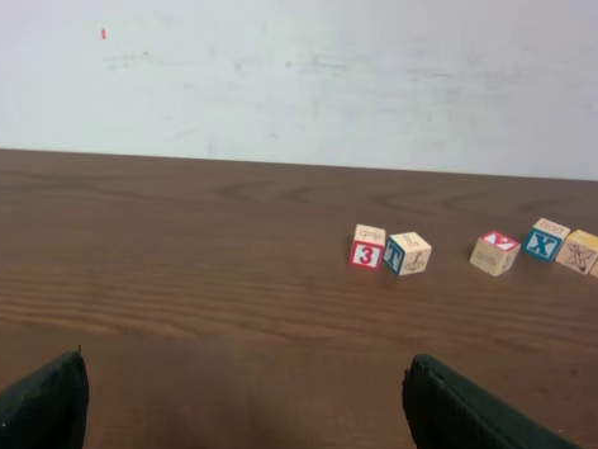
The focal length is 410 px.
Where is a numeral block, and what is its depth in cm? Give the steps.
Pixel: (496, 249)
Edges: (485, 271), (503, 235)
Apparent size = sqrt((503 - 485)^2 + (271 - 235)^2) = 40 px
True size: about 4.0 cm
Distance from the camera = focal length * true size / apparent size = 410 * 4.0 / 40 = 41.0 cm
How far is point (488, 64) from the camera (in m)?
0.530
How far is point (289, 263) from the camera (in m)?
0.410
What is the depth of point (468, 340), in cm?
33.2
